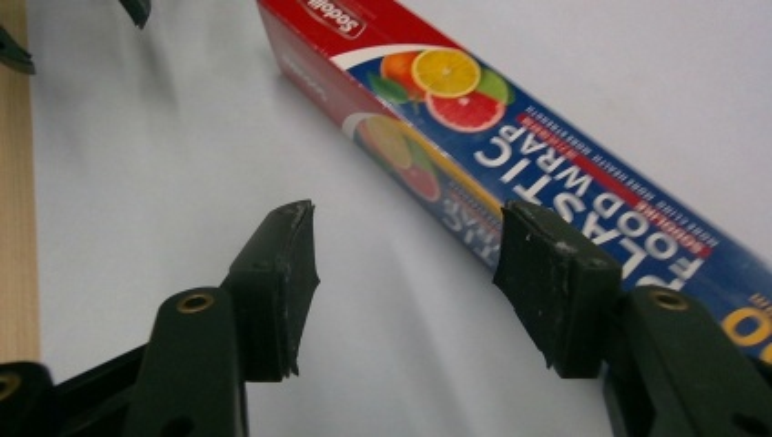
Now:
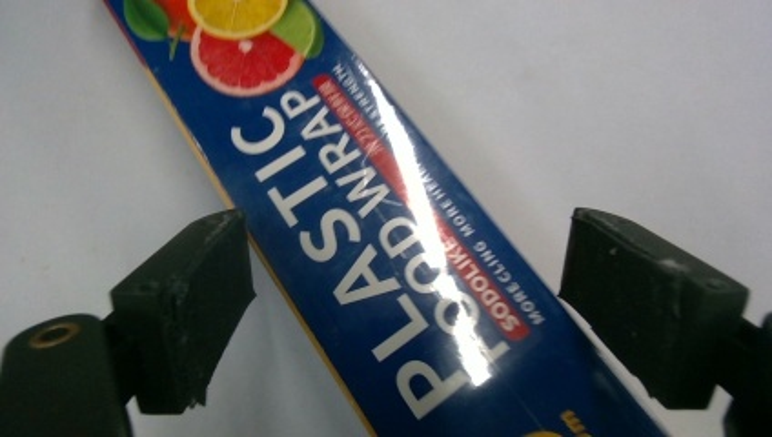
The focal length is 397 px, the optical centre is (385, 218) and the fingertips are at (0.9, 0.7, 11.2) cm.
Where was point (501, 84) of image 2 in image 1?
[593, 114]
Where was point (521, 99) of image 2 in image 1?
[611, 122]
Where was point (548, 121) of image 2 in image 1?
[636, 135]
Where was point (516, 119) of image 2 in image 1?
[611, 137]
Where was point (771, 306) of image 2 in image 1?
out of view
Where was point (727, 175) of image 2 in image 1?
out of view
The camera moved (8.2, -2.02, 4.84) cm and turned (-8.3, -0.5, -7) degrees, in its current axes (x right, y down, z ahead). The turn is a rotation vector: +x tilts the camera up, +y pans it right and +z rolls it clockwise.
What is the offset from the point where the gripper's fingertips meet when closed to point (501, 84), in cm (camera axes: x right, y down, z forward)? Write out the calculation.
Same point in image 1: (593, 114)
Lens distortion: small
Corrected for the turn = (593, 114) rotated by (8.3, 0.5, 7) degrees = (622, 78)
Shift in x = 622 - 501 = 121 px
Pixels from centre = 622 - 385 = 237 px
Depth = (focal length * move right - pixels from centre * move ahead) / shift = (397 * 8.2 - 237 * 4.84) / 121 = (3255.4 - 1147.08) / 121 = 2108.32 / 121 = 17.4 cm
Right of the camera = (x - centre x) * depth / focal length = (501 - 385) * 17.4 / 397 = 5.1 cm
Down from the camera = (y - centre y) * depth / focal length = (84 - 218) * 17.4 / 397 = -5.9 cm
Offset = (right, down, depth) - fingertips = (5.1, -5.9, 17.4) - (0.9, 0.7, 11.2) = (4.2, -6.6, 6.2) cm
Between the fingers? no
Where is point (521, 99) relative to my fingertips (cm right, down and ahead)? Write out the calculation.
Same point in image 1: (611, 122)
Lens distortion: small
Corrected for the turn = (611, 122) rotated by (8.3, 0.5, 7) degrees = (639, 88)
Shift in x = 639 - 521 = 118 px
Pixels from centre = 639 - 385 = 254 px
Depth = (focal length * move right - pixels from centre * move ahead) / shift = (397 * 8.2 - 254 * 4.84) / 118 = (3255.4 - 1229.36) / 118 = 2026.04 / 118 = 17.2 cm
Right of the camera = (x - centre x) * depth / focal length = (521 - 385) * 17.2 / 397 = 5.9 cm
Down from the camera = (y - centre y) * depth / focal length = (99 - 218) * 17.2 / 397 = -5.2 cm
Offset = (right, down, depth) - fingertips = (5.9, -5.2, 17.2) - (0.9, 0.7, 11.2) = (5.0, -5.9, 6.0) cm
Between the fingers? no
